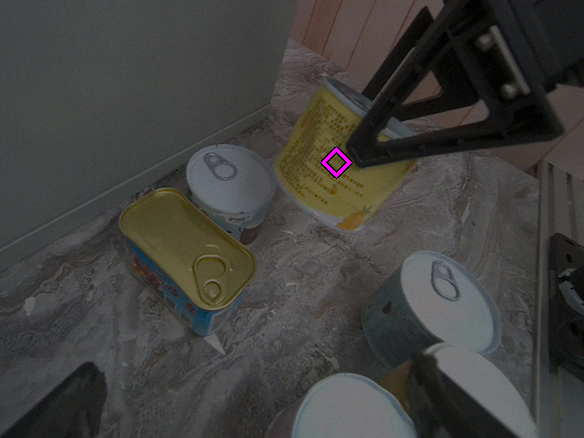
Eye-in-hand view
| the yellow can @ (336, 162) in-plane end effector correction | 4.8cm right; 2.7cm up |
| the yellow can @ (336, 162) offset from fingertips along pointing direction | 9.8cm |
